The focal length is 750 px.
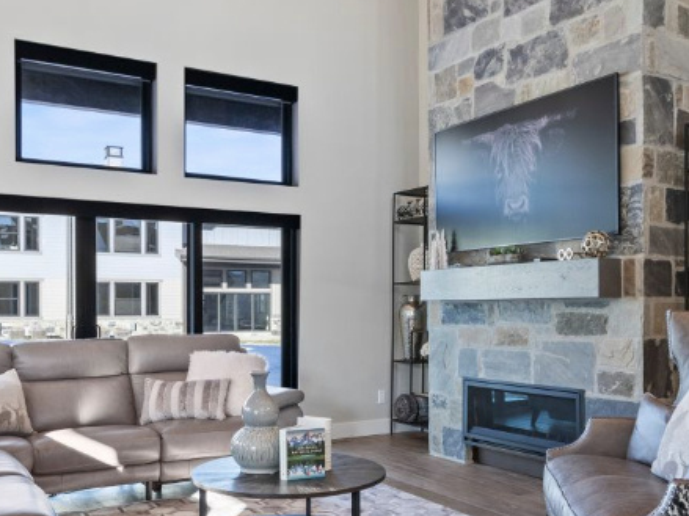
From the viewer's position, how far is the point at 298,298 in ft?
19.4

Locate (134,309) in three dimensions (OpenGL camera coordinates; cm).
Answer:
(-152, -38, -544)

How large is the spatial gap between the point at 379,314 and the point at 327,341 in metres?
0.55

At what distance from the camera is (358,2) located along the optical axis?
21.0 feet

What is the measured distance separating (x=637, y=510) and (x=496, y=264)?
2762 millimetres

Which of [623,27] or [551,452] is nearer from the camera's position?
[551,452]

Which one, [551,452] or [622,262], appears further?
[622,262]

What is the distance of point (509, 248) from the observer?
498cm

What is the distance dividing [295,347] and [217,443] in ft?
5.56

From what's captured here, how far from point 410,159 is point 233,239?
1.78 m

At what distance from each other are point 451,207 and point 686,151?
1.68 m

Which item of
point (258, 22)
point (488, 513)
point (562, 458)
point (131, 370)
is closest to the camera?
point (562, 458)

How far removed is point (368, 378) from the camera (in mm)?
6238

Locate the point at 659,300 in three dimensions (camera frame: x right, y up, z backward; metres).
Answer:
(1.74, -0.24, -4.17)

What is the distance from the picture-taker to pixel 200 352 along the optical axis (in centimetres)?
482

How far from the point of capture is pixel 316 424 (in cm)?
304

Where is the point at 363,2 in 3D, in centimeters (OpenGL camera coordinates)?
(15, 214, -642)

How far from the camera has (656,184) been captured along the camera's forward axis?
419cm

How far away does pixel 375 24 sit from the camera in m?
6.47

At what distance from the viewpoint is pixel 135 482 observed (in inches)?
162

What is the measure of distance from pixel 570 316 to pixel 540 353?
338 mm

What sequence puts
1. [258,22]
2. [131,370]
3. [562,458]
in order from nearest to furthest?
1. [562,458]
2. [131,370]
3. [258,22]

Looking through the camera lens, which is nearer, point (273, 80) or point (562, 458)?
point (562, 458)
